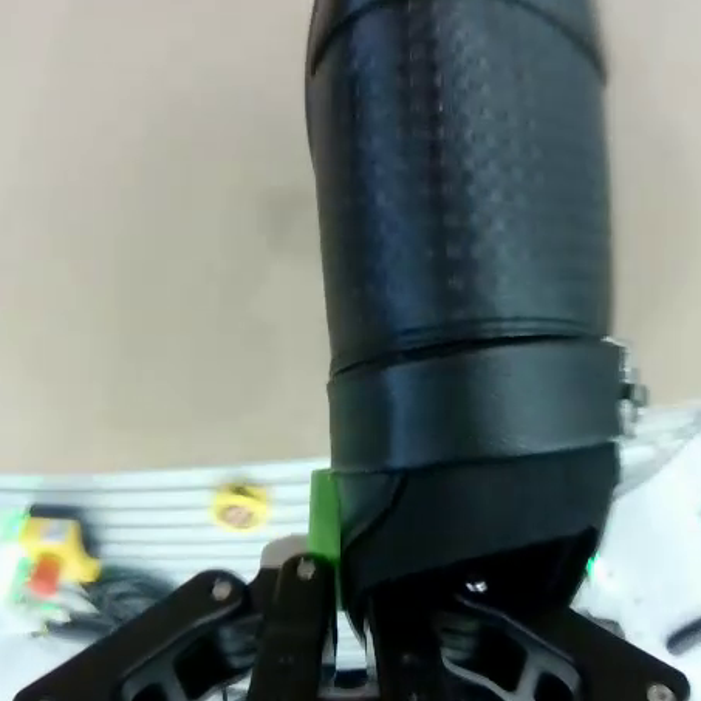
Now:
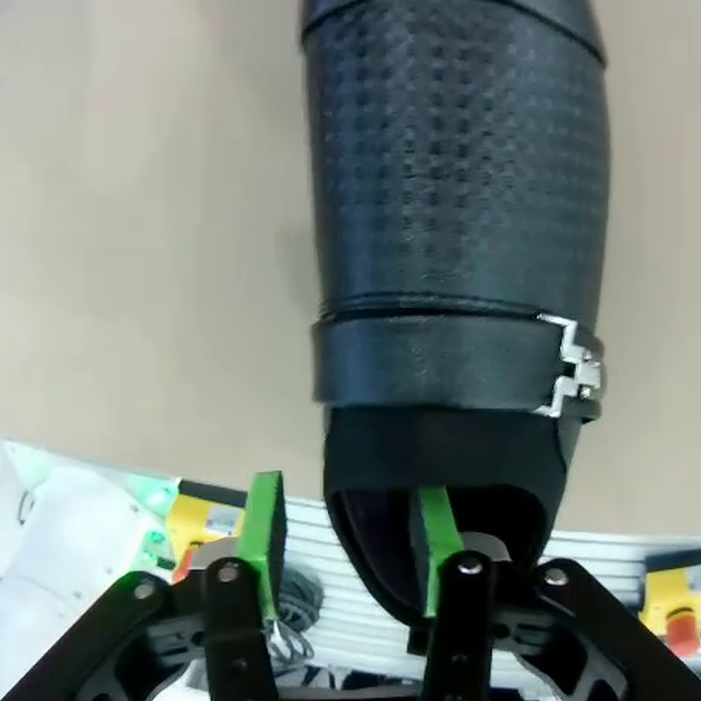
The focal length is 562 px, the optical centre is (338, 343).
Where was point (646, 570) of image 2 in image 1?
hidden
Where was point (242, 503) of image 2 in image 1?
[77, 516]
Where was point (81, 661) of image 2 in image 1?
on the gripper
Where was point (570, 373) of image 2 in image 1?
moved
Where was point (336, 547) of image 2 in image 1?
[169, 543]
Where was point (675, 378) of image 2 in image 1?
[193, 312]
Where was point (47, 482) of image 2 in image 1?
out of view
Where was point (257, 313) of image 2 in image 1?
out of view
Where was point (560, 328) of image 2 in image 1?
moved
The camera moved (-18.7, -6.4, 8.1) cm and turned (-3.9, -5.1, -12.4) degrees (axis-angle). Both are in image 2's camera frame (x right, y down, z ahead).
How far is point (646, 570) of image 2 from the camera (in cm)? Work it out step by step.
Match in image 1: hidden, so can't triangulate
Depth by eye ≈ 50.2 cm
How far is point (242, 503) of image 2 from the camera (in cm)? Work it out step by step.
Match in image 1: (77, 516)
Lens distortion: too large to triangulate
Depth by eye ≈ 54.1 cm
